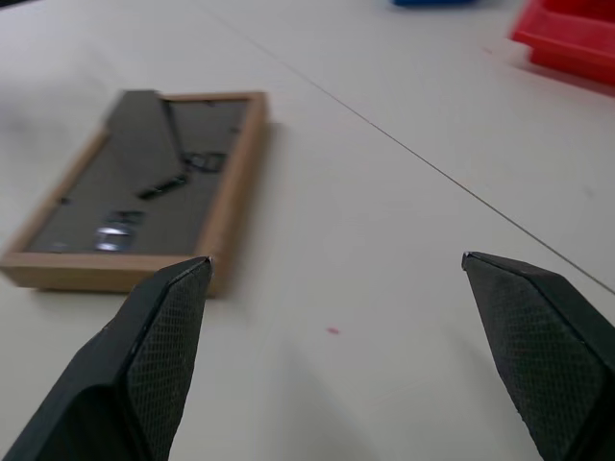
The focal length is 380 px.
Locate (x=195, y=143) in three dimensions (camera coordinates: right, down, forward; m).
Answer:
(-0.070, -0.056, 0.246)

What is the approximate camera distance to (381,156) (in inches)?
9.98

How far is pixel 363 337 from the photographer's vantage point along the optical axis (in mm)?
164

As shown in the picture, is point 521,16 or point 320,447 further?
point 521,16

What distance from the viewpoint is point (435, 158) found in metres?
0.247

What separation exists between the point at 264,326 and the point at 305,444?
2.06 inches

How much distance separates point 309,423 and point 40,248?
163mm

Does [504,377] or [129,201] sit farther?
[129,201]

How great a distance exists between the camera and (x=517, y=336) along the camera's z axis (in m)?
0.078

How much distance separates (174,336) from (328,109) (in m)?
0.257

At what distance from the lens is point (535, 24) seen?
312 mm

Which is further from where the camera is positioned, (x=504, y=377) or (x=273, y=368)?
(x=273, y=368)

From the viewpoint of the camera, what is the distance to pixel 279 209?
8.82 inches

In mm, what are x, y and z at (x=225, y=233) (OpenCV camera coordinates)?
(-39, 2, 194)

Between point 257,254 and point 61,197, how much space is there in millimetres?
126

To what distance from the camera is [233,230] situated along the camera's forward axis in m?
0.208

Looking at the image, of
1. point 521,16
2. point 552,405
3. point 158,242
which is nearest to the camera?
point 552,405

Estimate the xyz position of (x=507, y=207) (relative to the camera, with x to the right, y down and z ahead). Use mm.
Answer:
(115, -13, 211)

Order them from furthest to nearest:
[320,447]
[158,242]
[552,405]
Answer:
[158,242] → [320,447] → [552,405]

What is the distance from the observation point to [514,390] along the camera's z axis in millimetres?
78

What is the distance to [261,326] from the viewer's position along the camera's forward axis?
172mm

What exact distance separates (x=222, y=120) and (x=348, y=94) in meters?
0.113

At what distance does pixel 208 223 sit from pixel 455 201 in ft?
0.457
